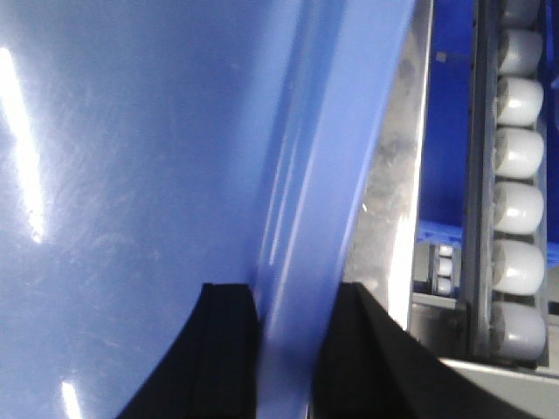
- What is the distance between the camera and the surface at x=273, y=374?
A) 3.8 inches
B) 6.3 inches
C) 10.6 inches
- A
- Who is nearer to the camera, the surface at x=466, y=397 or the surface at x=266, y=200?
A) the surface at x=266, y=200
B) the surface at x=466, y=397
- B
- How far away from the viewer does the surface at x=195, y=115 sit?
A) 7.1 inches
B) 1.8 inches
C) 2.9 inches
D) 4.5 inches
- A
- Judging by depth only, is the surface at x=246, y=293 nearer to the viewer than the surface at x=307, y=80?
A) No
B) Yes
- B
